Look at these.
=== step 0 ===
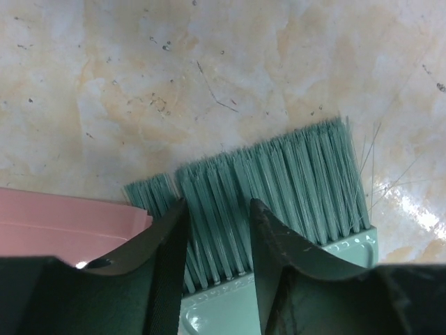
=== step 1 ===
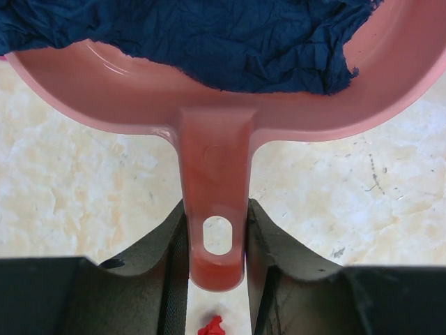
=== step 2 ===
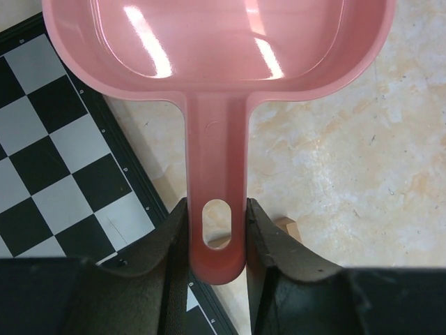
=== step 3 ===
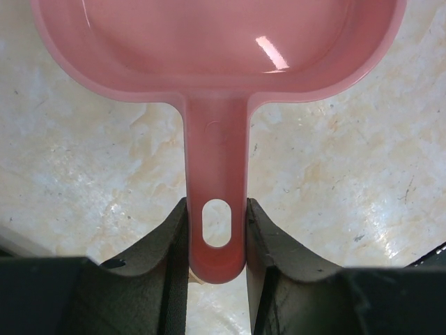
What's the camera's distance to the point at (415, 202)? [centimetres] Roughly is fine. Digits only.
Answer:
31
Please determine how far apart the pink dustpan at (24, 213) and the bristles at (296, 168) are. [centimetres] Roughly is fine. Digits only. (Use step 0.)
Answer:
14
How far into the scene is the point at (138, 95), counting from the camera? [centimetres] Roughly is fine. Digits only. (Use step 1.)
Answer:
12
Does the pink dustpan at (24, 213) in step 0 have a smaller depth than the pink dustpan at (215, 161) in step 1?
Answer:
No
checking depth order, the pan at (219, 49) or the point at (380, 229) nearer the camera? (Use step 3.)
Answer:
pan at (219, 49)
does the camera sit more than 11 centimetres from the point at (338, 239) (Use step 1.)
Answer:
Yes
